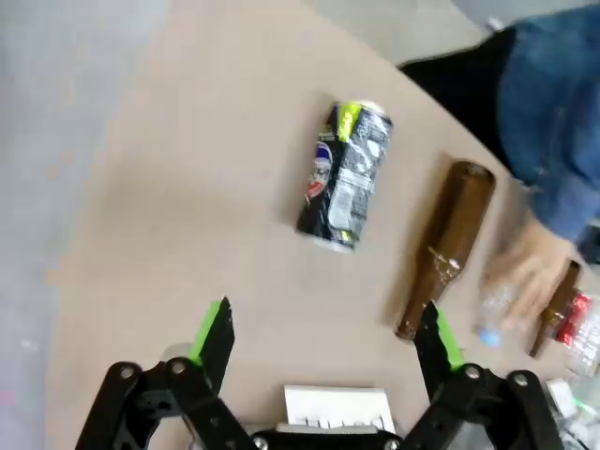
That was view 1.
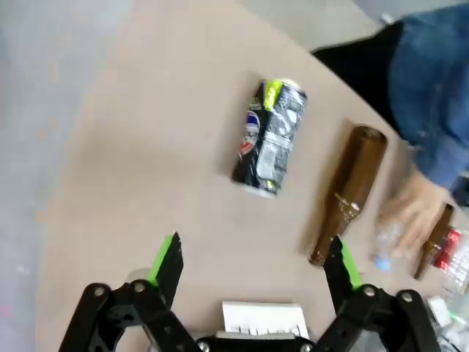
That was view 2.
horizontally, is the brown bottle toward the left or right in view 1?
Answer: right
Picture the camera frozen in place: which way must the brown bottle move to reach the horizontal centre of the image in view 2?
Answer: left
